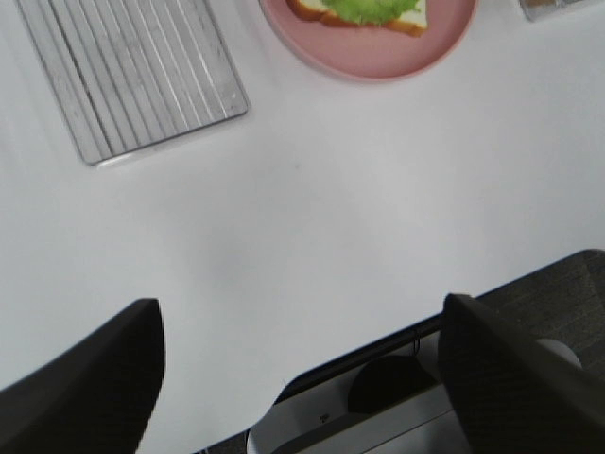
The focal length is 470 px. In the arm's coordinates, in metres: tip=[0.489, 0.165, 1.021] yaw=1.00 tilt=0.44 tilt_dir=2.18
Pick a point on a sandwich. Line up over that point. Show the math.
Sandwich: pixel (404, 16)
Going straight down, the gripper lands at: (233, 256)
Error right in the picture ~ 0.146 m
Error up in the picture ~ 0.216 m
Picture right, in the arm's axes = (cos(yaw), sin(yaw)) = (cos(1.00), sin(1.00)) = (0.540, 0.841)
Picture up, in the arm's axes = (-sin(yaw), cos(yaw)) = (-0.841, 0.540)
Move = error right * picture right + error up * picture up = 0.146 * (0.540, 0.841) + 0.216 * (-0.841, 0.540) = (-0.103, 0.239) m
New position = tip + move = (0.489, 0.165) + (-0.103, 0.239) = (0.386, 0.404) m
Length of the move = sqrt((-0.103)**2 + 0.239**2) = 0.260 m
Lined up already (within 0.02 m)? 0.260 >= 0.02, so no
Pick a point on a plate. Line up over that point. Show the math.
Plate: pixel (355, 52)
Going straight down, the gripper lands at: (233, 256)
Error right in the picture ~ 0.109 m
Error up in the picture ~ 0.188 m
Picture right, in the arm's axes = (cos(yaw), sin(yaw)) = (cos(1.00), sin(1.00)) = (0.540, 0.841)
Picture up, in the arm's axes = (-sin(yaw), cos(yaw)) = (-0.841, 0.540)
Move = error right * picture right + error up * picture up = 0.109 * (0.540, 0.841) + 0.188 * (-0.841, 0.540) = (-0.099, 0.193) m
New position = tip + move = (0.489, 0.165) + (-0.099, 0.193) = (0.390, 0.358) m
Length of the move = sqrt((-0.099)**2 + 0.193**2) = 0.217 m
Lined up already (within 0.02 m)? 0.217 >= 0.02, so no
